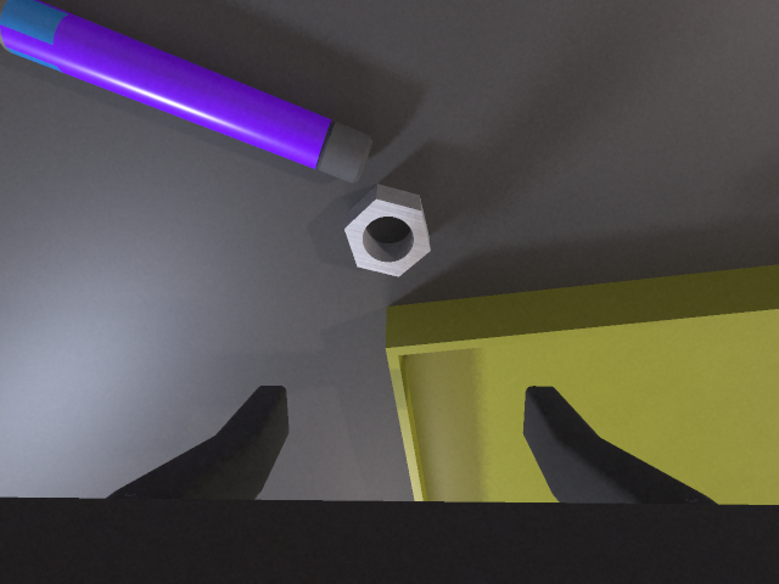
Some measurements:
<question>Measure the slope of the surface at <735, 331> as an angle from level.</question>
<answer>0°</answer>
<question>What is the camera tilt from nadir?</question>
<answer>34°</answer>
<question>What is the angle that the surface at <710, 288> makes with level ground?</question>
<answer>90°</answer>
